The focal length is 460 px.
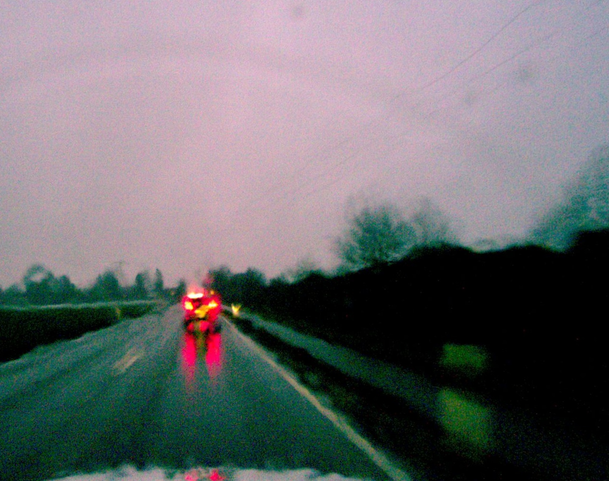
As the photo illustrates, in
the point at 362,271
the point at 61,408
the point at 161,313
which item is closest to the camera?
the point at 61,408

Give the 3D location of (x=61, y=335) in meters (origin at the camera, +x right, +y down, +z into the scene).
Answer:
(-10.52, 4.00, 18.27)

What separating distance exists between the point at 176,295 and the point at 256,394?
15054 millimetres

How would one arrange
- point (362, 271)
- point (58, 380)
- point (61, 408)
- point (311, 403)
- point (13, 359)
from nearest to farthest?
point (61, 408)
point (311, 403)
point (58, 380)
point (13, 359)
point (362, 271)

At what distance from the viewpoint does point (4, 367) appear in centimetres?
1024

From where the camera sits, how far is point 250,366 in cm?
952

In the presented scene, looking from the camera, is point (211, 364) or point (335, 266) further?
point (335, 266)

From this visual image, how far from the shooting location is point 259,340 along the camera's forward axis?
1628 centimetres

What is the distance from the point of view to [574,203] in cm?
3206

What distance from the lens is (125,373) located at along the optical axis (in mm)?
8992

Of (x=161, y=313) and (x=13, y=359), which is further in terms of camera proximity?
(x=161, y=313)

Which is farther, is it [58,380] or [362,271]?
[362,271]

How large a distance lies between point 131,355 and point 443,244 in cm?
2573

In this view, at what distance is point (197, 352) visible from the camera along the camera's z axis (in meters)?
20.5

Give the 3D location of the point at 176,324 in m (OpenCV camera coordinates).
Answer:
(-5.80, 3.78, 20.53)

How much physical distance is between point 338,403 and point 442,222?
2914cm

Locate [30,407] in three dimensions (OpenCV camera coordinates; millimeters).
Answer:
(-3783, 2295, 5642)

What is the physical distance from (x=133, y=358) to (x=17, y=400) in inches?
181

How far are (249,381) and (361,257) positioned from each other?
20804 mm

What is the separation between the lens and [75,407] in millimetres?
5781

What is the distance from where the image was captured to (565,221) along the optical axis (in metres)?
31.4

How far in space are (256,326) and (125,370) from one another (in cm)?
1350

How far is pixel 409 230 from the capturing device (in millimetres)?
34493
